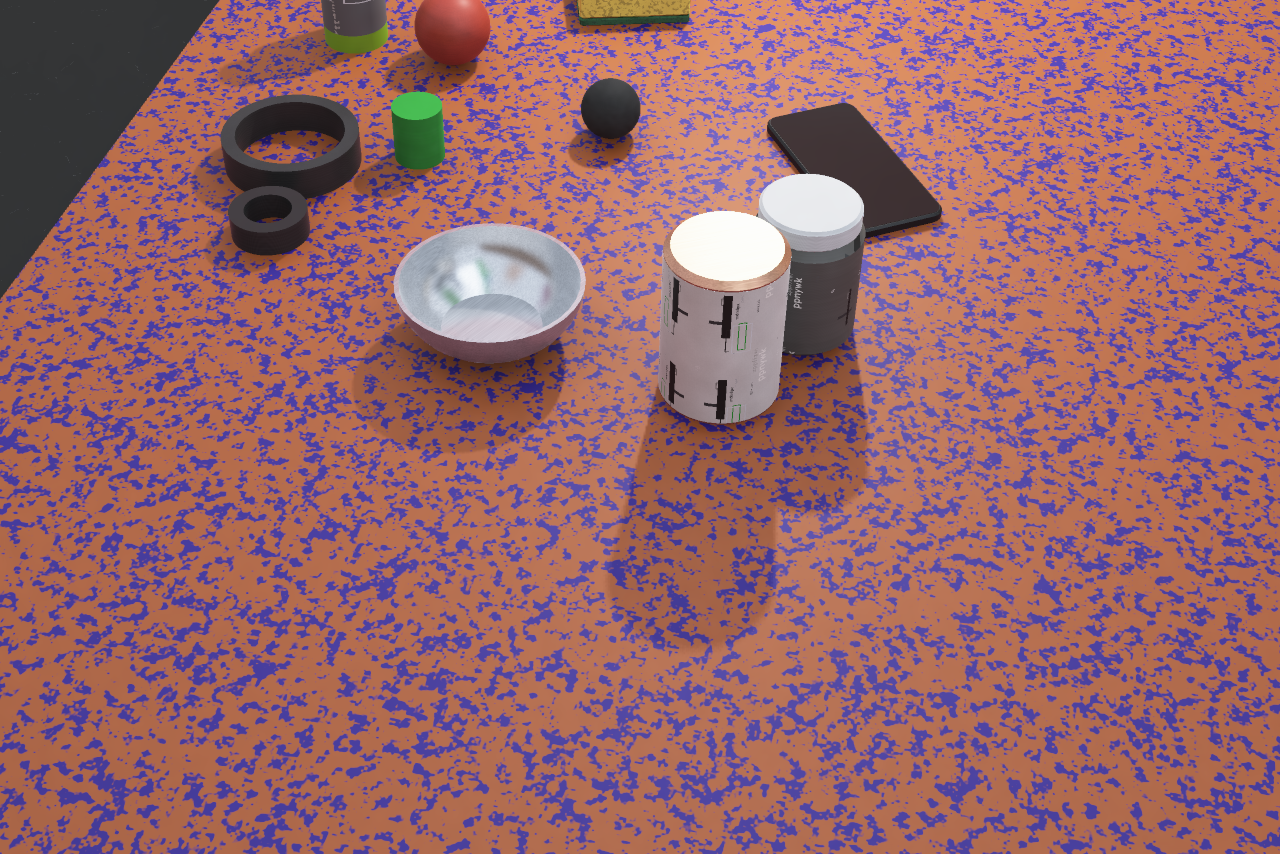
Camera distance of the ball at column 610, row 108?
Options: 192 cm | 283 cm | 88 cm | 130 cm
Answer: 130 cm
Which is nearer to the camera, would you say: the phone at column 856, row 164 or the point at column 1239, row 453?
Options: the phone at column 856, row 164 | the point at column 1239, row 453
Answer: the point at column 1239, row 453
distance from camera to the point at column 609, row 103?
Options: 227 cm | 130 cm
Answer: 130 cm
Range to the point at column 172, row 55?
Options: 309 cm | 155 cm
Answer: 309 cm
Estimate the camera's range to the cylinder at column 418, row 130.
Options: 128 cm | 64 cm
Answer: 128 cm
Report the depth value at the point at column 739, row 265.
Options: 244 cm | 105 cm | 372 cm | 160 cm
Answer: 105 cm
